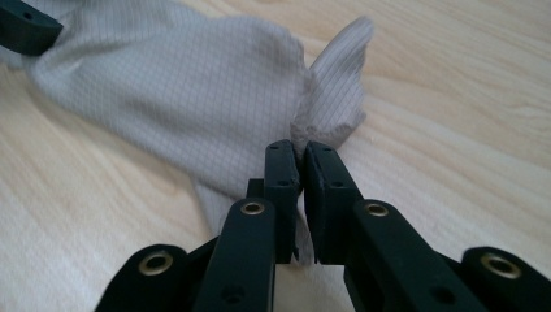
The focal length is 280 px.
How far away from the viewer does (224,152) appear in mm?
106

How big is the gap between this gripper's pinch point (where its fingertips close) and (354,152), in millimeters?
35

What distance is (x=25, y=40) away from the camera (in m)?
0.109

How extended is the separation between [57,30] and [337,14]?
0.489ft

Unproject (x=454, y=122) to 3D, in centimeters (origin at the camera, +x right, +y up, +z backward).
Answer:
(9.3, 1.7, -14.5)

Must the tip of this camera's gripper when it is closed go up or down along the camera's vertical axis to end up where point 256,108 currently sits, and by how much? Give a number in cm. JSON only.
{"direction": "up", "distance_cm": 2.5}

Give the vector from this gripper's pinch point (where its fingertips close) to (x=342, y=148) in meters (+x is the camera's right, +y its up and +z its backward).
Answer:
(0.022, 0.010, -0.017)

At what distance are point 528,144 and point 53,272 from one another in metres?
0.217

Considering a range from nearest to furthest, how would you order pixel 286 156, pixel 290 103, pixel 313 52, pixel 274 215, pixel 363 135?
pixel 274 215 → pixel 286 156 → pixel 290 103 → pixel 363 135 → pixel 313 52

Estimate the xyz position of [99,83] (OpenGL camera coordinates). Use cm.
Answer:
(-7.2, 3.0, -11.5)

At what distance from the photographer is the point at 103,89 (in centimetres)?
11.4

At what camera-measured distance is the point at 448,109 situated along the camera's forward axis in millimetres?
149

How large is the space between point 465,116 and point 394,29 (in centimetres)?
7.0

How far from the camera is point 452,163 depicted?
13.4 cm

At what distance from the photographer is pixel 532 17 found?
0.192m

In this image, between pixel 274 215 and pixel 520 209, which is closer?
pixel 274 215

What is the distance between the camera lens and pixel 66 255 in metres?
0.104

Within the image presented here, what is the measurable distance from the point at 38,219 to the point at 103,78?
0.061 metres

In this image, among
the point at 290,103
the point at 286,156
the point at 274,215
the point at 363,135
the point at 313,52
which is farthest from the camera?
the point at 313,52

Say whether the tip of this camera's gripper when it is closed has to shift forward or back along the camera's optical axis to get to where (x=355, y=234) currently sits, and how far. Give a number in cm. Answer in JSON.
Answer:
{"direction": "back", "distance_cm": 4.5}

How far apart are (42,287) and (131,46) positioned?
106 mm

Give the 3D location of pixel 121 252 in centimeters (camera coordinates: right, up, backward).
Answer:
(-5.8, -3.7, -10.6)

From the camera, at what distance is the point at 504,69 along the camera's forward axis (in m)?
0.166

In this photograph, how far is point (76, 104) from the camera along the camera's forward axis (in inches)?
4.68

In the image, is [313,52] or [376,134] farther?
[313,52]

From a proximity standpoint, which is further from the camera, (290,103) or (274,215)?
(290,103)

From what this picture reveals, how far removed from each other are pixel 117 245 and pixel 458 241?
13.6 centimetres
